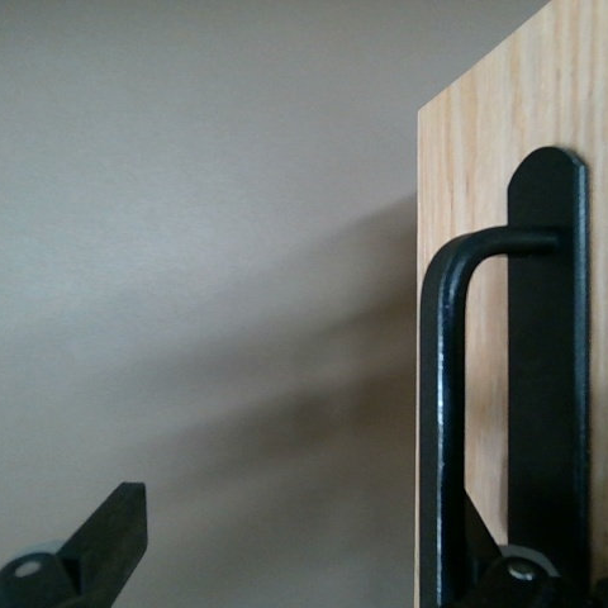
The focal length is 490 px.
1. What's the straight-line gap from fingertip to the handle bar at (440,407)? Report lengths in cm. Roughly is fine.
7
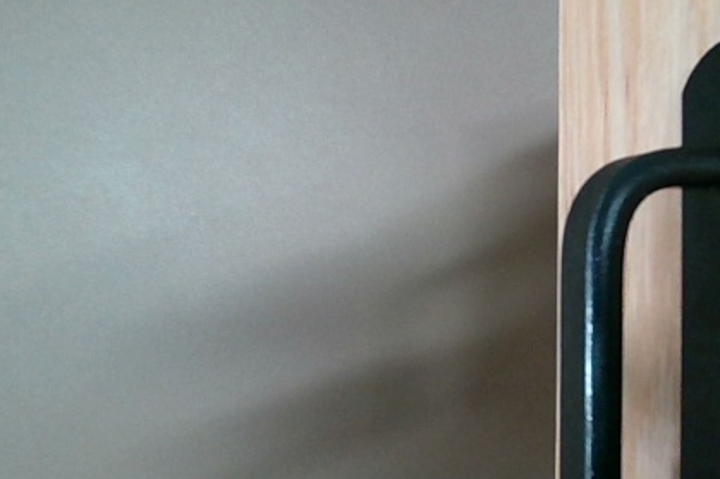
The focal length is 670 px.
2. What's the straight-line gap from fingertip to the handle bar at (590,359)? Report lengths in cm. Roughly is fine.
7
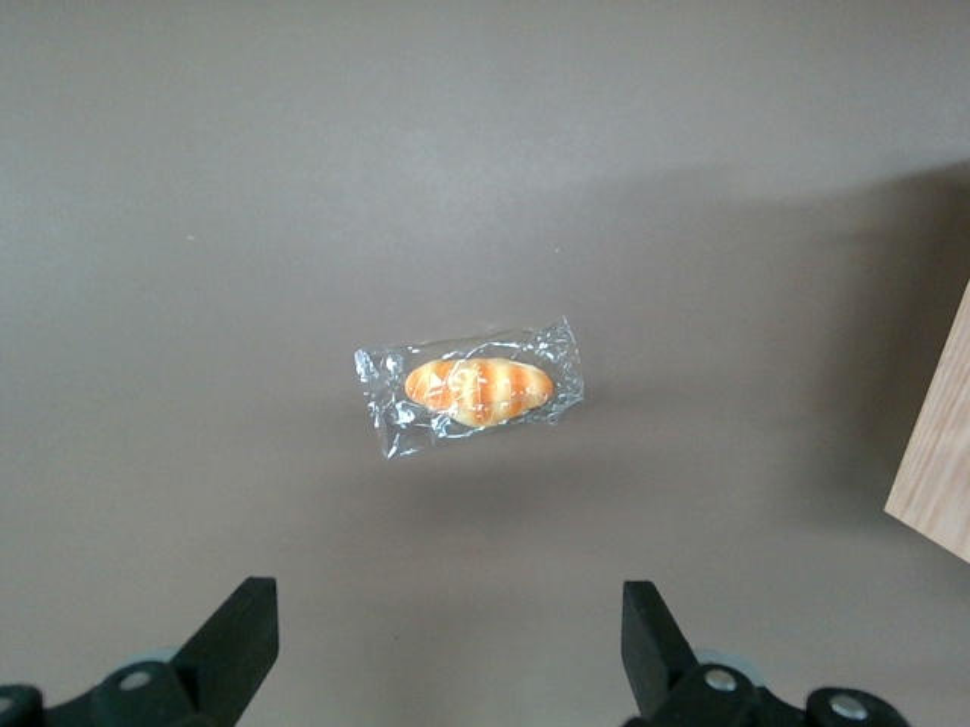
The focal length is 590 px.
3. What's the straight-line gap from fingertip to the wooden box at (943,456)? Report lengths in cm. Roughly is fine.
44
